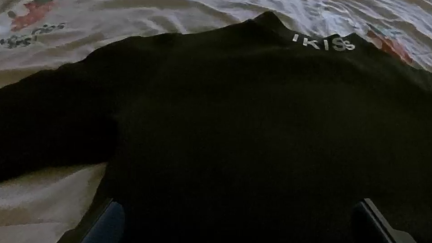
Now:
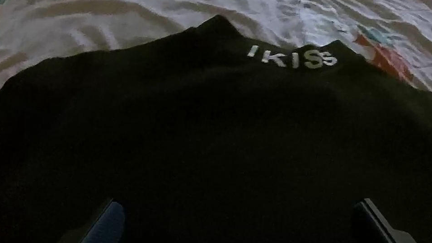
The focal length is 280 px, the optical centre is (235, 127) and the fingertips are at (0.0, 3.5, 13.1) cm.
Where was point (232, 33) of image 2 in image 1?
[280, 24]
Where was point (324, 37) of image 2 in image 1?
[342, 31]
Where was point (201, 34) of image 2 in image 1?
[258, 23]
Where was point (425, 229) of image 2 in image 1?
out of view
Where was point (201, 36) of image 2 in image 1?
[259, 24]
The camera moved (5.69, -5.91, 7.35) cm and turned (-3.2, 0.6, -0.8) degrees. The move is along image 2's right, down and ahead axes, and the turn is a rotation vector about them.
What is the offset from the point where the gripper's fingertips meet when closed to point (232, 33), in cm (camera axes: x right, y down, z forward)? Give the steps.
Match in image 1: (280, 24)
Lens distortion: small
Corrected for the turn = (280, 24) rotated by (3.2, -0.6, 0.8) degrees = (280, 7)
Shift in x = 280 - 232 = 48 px
Pixels from centre = 280 - 235 = 45 px
Depth = (focal length * move right - pixels from centre * move ahead) / shift = (280 * 5.69 - 45 * 7.35) / 48 = (1593.2 - 330.75) / 48 = 1262.45 / 48 = 26.3 cm
Right of the camera: about -0.3 cm
Down from the camera: about -9.1 cm
Offset = (right, down, depth) - fingertips = (-0.3, -9.1, 26.3) - (0.0, 3.5, 13.1) = (-0.3, -12.6, 13.2) cm
If I closed now, would that point be between the fingertips? no
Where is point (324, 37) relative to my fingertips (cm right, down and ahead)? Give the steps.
Match in image 1: (342, 31)
Lens distortion: too large to triangulate
Depth: about 30.3 cm
Right of the camera: about 10.4 cm
Down from the camera: about -10.5 cm
Offset = (right, down, depth) - fingertips = (10.4, -10.5, 30.3) - (0.0, 3.5, 13.1) = (10.4, -14.0, 17.2) cm
If I closed now, would that point be between the fingertips? no
